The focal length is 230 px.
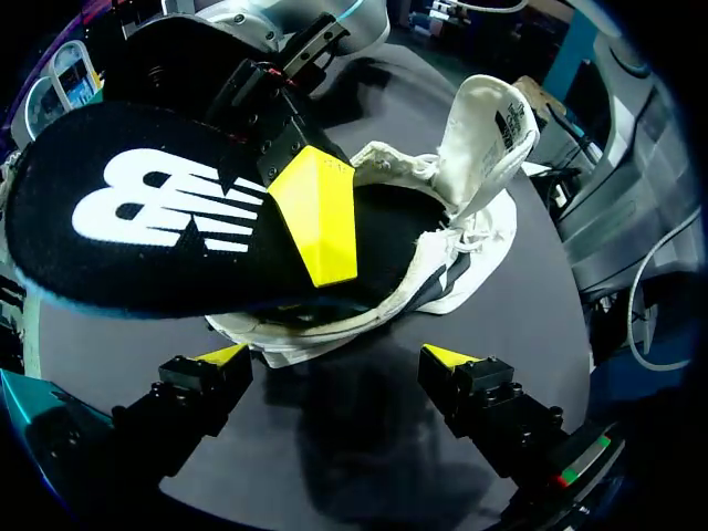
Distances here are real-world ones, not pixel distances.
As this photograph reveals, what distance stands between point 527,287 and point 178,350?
0.379 metres

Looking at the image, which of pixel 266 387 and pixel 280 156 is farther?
pixel 266 387

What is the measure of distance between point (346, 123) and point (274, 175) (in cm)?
28.6

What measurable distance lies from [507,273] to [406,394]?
17.2 centimetres

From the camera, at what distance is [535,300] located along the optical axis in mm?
211

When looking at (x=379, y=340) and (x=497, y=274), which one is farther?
(x=497, y=274)

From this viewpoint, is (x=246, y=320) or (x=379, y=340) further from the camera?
(x=379, y=340)

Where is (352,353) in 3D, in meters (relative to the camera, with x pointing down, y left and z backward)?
(0.072, -0.005, -0.183)

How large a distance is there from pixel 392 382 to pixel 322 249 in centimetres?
15.7

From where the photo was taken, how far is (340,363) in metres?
0.179

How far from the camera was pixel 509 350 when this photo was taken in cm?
18.9

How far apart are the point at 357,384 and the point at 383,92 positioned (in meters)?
0.454

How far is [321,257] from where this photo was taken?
0.064 metres

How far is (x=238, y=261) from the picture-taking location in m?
0.051

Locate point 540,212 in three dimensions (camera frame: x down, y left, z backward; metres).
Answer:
(-0.082, -0.304, -0.267)

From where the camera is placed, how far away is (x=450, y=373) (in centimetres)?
7.3

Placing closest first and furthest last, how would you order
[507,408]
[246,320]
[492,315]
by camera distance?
[507,408] → [246,320] → [492,315]

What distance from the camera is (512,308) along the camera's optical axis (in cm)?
20.6

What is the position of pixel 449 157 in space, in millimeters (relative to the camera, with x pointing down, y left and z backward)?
(-69, -66, -129)

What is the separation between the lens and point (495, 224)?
0.171 metres

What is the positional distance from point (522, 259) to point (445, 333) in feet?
0.495

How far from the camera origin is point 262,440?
14.7 cm

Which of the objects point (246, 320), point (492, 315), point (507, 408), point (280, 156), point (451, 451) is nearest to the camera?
point (507, 408)
